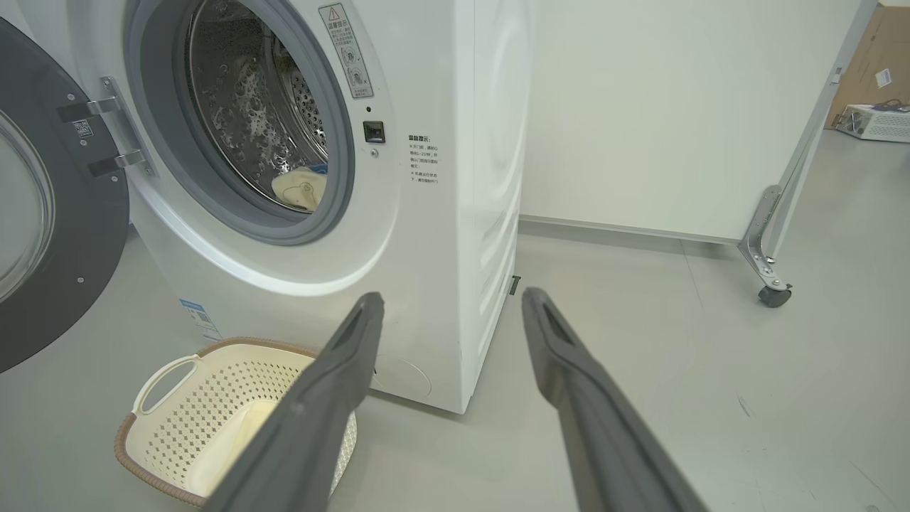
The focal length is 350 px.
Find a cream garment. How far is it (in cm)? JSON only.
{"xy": [298, 185], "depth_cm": 57.3}
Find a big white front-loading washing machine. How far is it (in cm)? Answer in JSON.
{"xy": [317, 228], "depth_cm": 45.9}
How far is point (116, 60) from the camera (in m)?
0.42
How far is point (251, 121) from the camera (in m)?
0.61
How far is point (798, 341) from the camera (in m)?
0.69
